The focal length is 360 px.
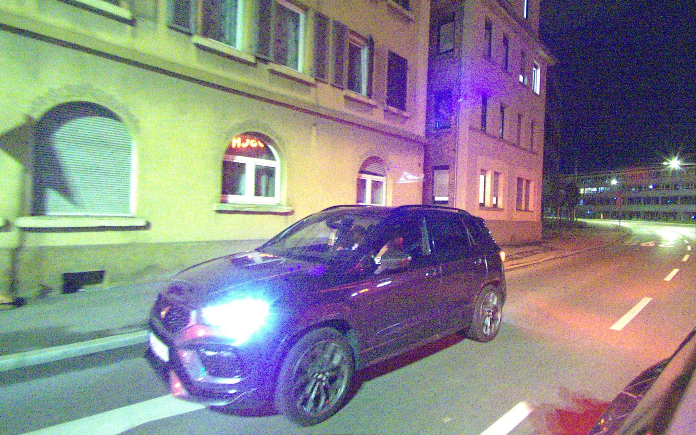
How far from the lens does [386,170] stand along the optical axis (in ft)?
37.2

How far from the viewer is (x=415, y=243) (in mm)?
3969

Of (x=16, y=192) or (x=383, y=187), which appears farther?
(x=383, y=187)

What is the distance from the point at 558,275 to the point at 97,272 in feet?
32.9

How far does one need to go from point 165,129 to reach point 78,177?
160cm

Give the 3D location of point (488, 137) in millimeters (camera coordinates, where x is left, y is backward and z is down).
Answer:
(-6269, -15573, -3145)

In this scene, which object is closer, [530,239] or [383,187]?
[383,187]

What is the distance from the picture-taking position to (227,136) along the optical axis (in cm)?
748

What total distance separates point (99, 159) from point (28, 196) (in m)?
1.13

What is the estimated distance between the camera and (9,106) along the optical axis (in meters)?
5.17

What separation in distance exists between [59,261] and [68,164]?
1504 mm

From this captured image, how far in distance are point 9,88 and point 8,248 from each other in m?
2.21

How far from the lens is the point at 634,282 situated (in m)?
8.29

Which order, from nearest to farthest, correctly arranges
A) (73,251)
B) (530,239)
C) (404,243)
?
(404,243) → (73,251) → (530,239)

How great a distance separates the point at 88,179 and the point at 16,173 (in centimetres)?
93

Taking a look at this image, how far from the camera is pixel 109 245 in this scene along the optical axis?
6.05 m

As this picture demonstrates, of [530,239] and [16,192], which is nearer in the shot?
[16,192]

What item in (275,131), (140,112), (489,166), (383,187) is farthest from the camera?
(489,166)

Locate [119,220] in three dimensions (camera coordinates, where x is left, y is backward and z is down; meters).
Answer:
(3.79, -6.10, 0.12)

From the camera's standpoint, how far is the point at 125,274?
6187mm

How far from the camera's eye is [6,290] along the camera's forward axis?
4.96 m

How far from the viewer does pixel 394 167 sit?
11.3 metres

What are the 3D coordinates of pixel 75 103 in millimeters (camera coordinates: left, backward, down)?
(4386, -5905, -1734)
